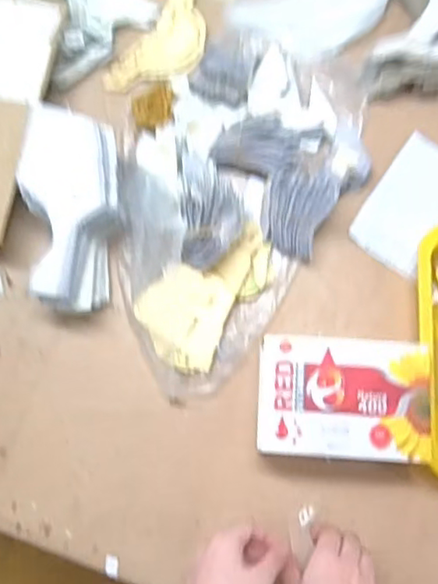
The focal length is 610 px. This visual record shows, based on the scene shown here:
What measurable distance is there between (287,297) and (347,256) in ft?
0.263

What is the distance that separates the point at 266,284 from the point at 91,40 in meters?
0.345

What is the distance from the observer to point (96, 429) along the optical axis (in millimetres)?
635

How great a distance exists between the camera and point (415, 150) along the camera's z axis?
0.685 metres

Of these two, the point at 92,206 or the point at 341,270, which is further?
the point at 341,270

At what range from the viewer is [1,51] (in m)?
0.649

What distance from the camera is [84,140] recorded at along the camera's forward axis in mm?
605

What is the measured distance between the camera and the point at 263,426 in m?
0.578

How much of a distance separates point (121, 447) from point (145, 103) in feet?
1.220

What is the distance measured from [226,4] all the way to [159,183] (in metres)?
0.262

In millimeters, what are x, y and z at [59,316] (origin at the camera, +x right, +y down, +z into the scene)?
(-170, 26, 646)

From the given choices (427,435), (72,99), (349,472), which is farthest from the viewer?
(72,99)

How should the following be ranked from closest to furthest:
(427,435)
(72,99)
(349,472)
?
1. (427,435)
2. (349,472)
3. (72,99)

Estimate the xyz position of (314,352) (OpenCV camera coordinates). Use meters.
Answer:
(0.090, 0.057, 0.583)

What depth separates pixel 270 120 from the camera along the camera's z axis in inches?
24.29

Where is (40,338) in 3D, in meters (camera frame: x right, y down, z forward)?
(-0.191, 0.050, 0.647)

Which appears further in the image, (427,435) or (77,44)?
(77,44)

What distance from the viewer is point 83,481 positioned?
624 millimetres

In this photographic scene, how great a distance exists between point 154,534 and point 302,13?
60.3cm

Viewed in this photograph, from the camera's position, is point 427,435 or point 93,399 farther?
point 93,399

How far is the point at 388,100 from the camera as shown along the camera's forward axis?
70.1 cm

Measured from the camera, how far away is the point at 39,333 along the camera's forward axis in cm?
64.8

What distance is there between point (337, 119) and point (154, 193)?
0.753ft
